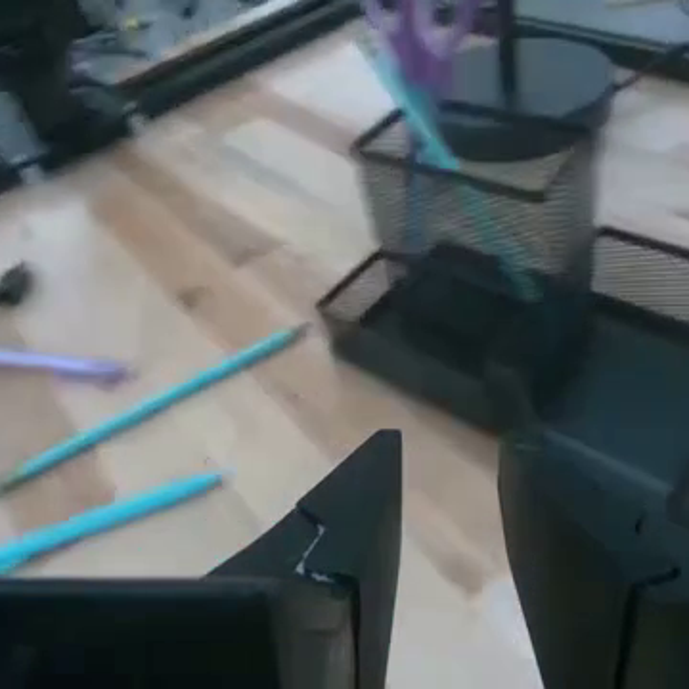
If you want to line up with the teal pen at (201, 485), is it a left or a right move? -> Left
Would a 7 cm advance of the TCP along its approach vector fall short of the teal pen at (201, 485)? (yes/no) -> Yes
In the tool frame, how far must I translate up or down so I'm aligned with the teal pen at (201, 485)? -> Down 10.6 cm
